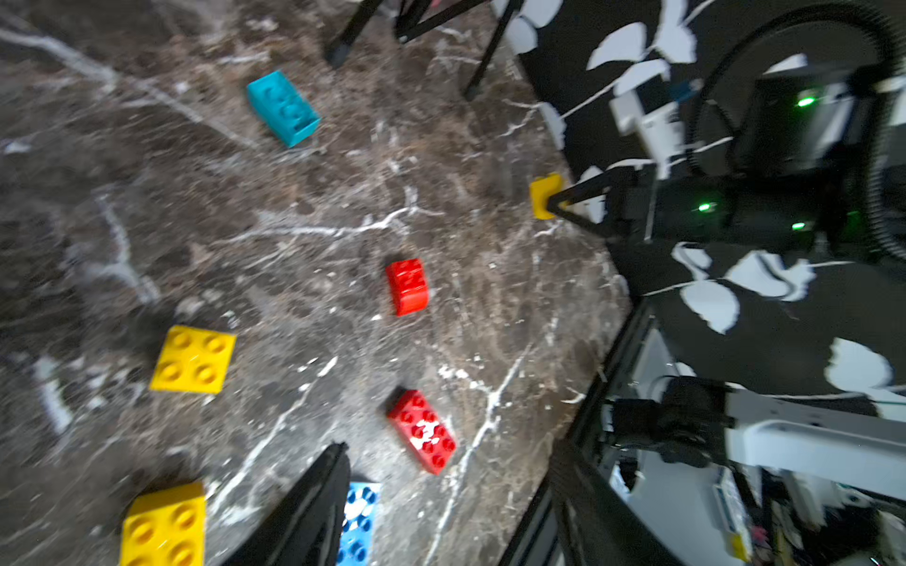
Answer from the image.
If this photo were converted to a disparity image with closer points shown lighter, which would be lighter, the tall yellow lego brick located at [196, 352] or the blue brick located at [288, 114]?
The tall yellow lego brick.
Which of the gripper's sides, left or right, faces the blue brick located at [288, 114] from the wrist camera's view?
Left.
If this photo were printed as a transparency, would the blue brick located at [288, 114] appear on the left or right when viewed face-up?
Left.
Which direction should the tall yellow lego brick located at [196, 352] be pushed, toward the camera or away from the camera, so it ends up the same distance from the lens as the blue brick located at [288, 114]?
Away from the camera.
